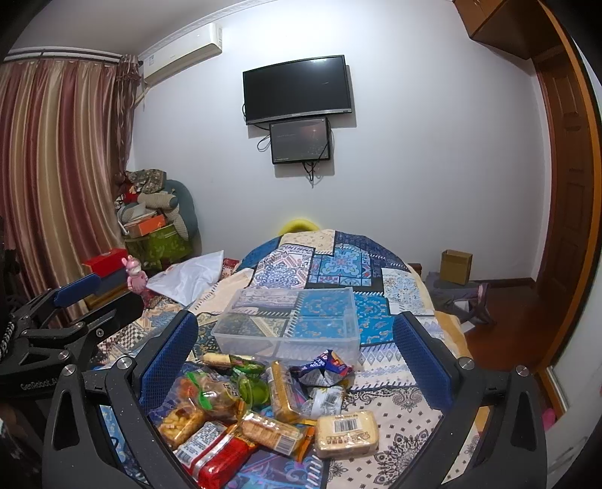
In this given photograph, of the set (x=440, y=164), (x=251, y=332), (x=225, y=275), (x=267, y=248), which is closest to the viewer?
(x=251, y=332)

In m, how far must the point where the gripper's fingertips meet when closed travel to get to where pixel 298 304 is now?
0.437

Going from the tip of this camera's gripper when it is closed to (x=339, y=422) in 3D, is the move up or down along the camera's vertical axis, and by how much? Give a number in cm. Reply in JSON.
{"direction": "down", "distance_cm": 17.4}

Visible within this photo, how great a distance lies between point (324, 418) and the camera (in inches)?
9.23

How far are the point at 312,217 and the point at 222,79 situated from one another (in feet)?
4.357

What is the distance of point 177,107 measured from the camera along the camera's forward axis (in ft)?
5.107

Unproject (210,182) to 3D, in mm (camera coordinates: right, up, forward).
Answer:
(-663, 538, 1713)

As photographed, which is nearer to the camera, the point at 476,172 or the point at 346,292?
the point at 346,292

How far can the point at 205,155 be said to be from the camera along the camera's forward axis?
164.9 centimetres

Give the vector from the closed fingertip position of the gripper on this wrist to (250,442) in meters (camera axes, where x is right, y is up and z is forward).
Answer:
(-0.056, -0.203, 0.082)

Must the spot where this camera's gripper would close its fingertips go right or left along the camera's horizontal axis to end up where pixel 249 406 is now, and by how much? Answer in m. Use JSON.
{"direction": "left", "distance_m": 0.065}

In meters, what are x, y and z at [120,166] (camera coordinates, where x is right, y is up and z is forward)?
(-1.644, 0.788, 1.650)

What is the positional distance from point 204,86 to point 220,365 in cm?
197.7

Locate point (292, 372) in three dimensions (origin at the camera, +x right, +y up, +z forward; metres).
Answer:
(-0.004, -0.193, 0.331)

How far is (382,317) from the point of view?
1.599 ft

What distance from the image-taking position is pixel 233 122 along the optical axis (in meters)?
1.508

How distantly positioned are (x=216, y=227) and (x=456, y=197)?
1850 millimetres

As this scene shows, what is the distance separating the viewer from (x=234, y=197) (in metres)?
1.710

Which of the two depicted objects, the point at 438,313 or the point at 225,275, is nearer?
the point at 438,313

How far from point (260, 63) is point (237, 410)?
6.246ft

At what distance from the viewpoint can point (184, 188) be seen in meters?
1.751

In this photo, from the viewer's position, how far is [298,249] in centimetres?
79.2

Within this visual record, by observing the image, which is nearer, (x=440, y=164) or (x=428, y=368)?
(x=428, y=368)

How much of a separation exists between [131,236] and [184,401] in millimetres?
1638

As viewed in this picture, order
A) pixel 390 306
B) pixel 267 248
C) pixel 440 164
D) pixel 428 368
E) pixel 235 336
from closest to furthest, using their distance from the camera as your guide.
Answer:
pixel 428 368 → pixel 235 336 → pixel 390 306 → pixel 267 248 → pixel 440 164

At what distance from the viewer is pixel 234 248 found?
1.859 meters

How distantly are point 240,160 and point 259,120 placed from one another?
1.103 feet
